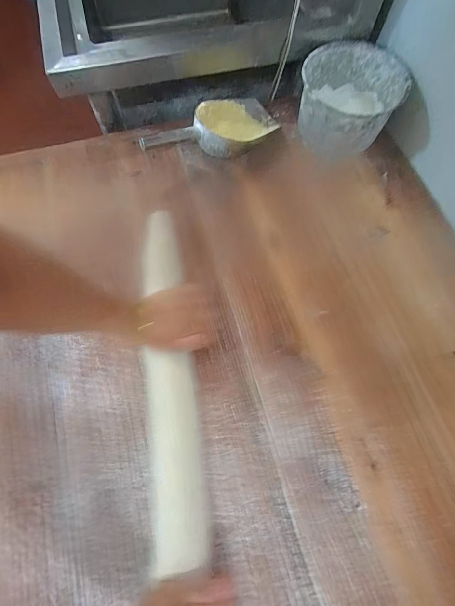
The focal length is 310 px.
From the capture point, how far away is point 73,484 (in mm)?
421

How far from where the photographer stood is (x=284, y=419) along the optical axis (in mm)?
454

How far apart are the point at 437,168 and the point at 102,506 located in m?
0.807

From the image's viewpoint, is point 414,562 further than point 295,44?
No

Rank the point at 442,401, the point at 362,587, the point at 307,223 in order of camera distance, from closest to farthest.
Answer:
1. the point at 362,587
2. the point at 442,401
3. the point at 307,223

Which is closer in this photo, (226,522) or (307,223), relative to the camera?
(226,522)

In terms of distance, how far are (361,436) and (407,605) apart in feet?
0.630

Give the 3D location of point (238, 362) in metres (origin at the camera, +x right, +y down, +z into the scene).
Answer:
(0.017, 0.091, 0.481)

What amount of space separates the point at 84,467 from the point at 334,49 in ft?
2.707

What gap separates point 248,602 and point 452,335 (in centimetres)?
47.4

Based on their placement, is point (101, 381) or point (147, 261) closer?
point (101, 381)

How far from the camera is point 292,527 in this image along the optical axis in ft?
1.332

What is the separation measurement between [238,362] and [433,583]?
36.4 centimetres

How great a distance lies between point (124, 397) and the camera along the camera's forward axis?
46.1 centimetres

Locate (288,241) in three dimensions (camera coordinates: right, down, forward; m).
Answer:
(0.106, -0.107, 0.543)

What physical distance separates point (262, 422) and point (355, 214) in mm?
404

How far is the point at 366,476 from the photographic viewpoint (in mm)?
430

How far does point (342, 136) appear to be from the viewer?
57.6 cm

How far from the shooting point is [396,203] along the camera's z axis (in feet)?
1.926

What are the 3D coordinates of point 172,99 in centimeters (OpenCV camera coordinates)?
(-12.1, -45.0, 69.0)

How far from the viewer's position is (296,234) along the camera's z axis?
1.797 feet

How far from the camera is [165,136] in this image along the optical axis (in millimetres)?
551

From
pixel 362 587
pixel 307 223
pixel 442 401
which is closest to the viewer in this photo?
pixel 362 587
